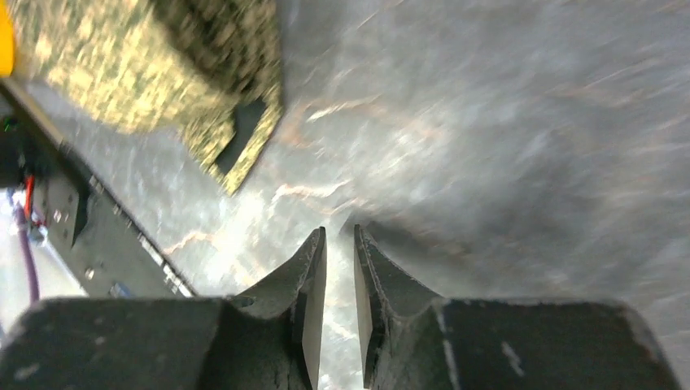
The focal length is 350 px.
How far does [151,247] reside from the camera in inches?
9.82

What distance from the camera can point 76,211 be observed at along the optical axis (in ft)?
0.93

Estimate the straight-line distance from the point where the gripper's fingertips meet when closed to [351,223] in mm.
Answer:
9

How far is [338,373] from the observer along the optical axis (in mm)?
178

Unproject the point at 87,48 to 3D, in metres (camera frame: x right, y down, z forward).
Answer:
(-0.086, -0.050, 0.117)

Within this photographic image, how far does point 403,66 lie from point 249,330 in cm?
11.3

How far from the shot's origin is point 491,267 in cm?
12.7

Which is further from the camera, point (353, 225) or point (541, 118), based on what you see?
point (353, 225)

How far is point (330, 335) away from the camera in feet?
0.58

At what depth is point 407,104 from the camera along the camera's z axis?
0.13 m

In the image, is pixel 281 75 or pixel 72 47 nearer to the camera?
pixel 72 47

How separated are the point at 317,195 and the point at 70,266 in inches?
11.63

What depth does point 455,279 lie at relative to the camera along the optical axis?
13.6cm

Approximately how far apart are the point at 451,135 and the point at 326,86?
0.185ft

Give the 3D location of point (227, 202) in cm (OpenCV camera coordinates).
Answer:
(-6.5, 0.4, 19.7)

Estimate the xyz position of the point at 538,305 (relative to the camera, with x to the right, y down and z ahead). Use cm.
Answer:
(1.9, 1.1, 3.4)

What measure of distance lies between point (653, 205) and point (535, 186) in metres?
0.03

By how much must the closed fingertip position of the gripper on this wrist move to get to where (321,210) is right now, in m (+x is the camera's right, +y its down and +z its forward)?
(-0.008, -0.010, 0.013)

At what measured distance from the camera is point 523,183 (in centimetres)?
11.6

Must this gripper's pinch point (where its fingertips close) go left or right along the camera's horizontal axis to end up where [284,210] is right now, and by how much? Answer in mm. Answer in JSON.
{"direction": "left", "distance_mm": 28}

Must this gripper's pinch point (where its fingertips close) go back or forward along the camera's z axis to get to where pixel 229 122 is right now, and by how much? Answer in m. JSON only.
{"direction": "forward", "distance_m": 0.023}

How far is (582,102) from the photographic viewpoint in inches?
4.08

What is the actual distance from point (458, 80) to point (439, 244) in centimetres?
6.1

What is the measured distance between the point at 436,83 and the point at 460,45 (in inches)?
0.56

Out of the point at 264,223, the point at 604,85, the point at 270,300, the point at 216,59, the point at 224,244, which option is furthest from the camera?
the point at 224,244

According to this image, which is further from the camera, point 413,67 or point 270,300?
point 413,67

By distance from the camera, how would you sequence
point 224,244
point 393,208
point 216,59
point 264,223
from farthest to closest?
point 224,244 > point 264,223 > point 393,208 > point 216,59
